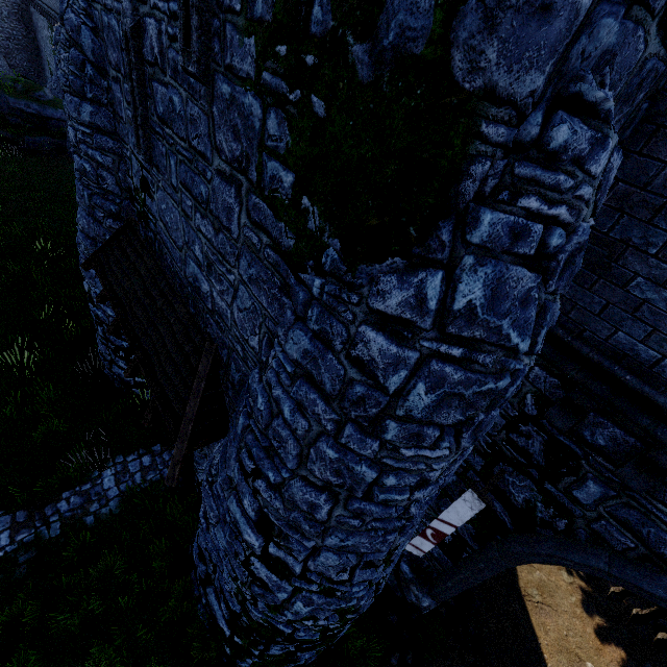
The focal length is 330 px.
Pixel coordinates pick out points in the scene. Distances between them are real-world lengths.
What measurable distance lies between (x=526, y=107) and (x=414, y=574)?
9556 millimetres

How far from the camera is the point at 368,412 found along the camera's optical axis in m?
2.88

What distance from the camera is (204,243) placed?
16.0 ft

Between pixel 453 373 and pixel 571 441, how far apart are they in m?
3.69

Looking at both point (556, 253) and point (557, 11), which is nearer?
point (557, 11)

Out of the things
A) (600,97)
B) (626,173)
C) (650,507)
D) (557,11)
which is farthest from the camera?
(650,507)

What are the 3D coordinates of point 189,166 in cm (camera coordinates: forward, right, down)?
(459, -199, -230)

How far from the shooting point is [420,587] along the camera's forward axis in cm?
802

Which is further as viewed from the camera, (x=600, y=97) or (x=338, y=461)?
(x=338, y=461)

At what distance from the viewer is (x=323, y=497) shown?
3.73m

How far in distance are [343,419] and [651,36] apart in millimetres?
3631

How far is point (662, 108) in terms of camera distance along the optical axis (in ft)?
9.95

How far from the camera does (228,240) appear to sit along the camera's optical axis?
13.9 feet

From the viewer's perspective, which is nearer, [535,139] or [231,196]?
[535,139]

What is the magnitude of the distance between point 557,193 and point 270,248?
2.50 meters

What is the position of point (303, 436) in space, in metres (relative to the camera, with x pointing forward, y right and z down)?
(3.55, -0.32, 1.09)

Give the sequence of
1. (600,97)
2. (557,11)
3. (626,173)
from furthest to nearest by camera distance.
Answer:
(626,173)
(600,97)
(557,11)

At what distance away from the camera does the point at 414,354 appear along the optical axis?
245 centimetres

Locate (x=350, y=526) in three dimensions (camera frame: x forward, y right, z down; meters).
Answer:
(3.86, 0.20, 2.24)

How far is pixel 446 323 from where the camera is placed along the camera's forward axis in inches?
92.5

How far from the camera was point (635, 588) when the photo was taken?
14.6ft

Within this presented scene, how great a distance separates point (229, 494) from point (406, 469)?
3.17m

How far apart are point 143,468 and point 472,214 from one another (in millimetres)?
10880
